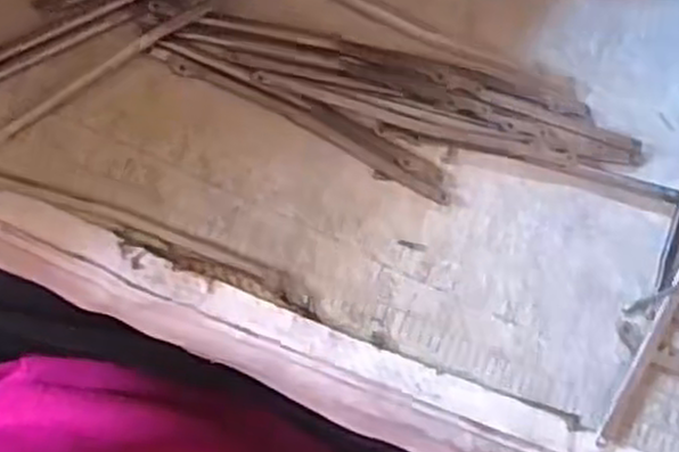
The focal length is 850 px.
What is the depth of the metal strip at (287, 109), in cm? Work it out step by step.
Opposite edges: (158, 44), (449, 192)
True size ≈ 9.3 cm
Size in pixels = √((449 − 158)² + (192 − 44)²) = 326 px
Depth = focal length × true size / size in pixels = 850 × 9.3 / 326 = 24.2 cm
